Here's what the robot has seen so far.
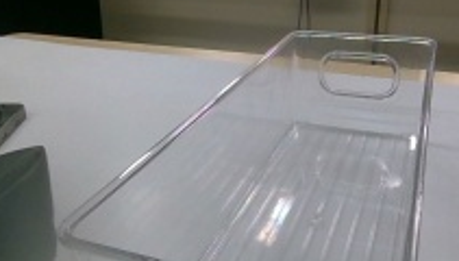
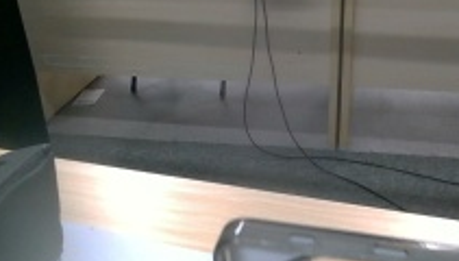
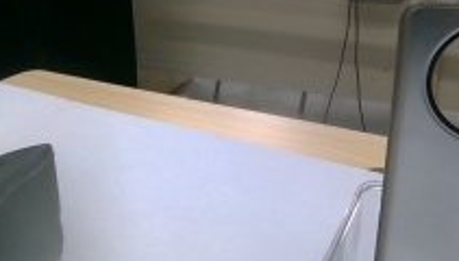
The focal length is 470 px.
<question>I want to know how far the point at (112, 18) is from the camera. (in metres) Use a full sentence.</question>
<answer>The z-distance from the camera to the point at (112, 18) is 1.415 meters.</answer>
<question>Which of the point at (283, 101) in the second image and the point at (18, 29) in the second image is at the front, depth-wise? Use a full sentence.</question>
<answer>From the camera's viewpoint, the closer of the point at (283, 101) in the second image and the point at (18, 29) in the second image is the point at (18, 29) in the second image.</answer>
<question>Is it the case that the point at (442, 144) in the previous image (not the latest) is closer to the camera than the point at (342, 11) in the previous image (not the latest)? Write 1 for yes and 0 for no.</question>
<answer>0</answer>
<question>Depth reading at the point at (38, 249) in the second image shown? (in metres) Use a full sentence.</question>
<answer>Looking through the camera, the point at (38, 249) in the second image shown is about 0.085 meters away.</answer>
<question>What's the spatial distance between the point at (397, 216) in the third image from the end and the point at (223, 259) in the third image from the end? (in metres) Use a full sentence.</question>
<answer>Between the point at (397, 216) in the third image from the end and the point at (223, 259) in the third image from the end, the distance is 0.101 meters.</answer>
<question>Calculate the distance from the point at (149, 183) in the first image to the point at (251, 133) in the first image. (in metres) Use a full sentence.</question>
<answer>The estimated distance from the point at (251, 133) in the first image to the point at (149, 183) in the first image is 0.111 meters.</answer>
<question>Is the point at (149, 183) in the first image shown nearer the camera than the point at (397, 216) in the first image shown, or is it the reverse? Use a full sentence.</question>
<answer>Comparing how far the point at (149, 183) in the first image shown and the point at (397, 216) in the first image shown are from the camera, the nearer is the point at (149, 183) in the first image shown.</answer>
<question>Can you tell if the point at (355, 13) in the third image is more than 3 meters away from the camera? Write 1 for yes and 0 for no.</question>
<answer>0</answer>
